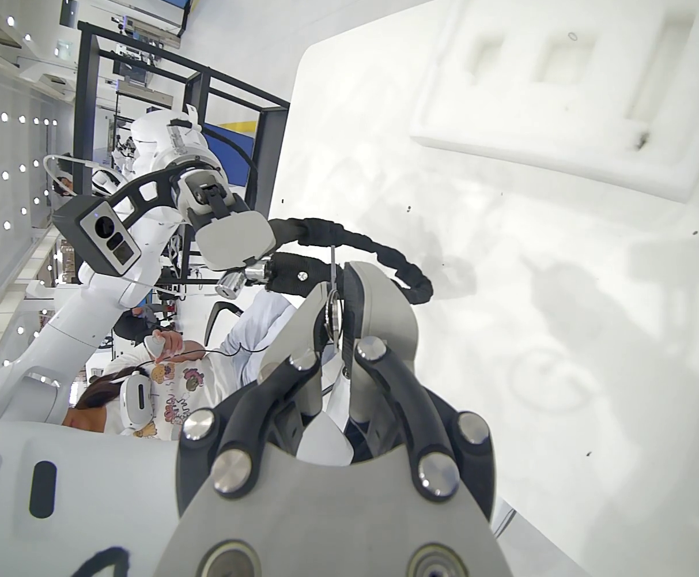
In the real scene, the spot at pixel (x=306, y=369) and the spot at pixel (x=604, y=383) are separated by 12.7 inches, point to point.
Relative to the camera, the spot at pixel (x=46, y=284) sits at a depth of 175.3 inches.
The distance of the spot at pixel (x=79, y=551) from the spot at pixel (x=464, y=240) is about 21.8 inches.
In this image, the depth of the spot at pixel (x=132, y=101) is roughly 147.9 inches.
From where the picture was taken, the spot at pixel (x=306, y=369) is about 3.1 inches away.
